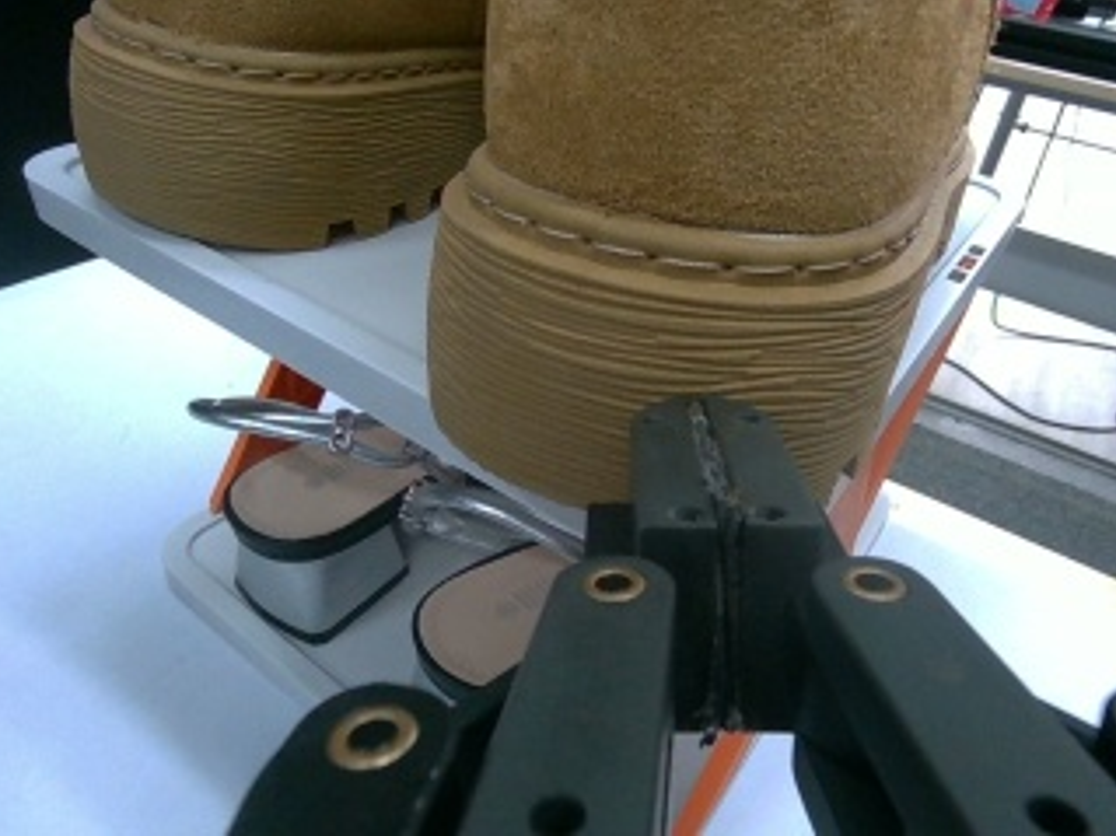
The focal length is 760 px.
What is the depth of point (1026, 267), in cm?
151.8
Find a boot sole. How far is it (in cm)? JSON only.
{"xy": [606, 313], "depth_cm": 10.4}
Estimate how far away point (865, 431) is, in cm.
13.7
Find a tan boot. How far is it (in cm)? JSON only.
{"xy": [708, 187], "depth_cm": 12.0}
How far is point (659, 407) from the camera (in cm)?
10.7
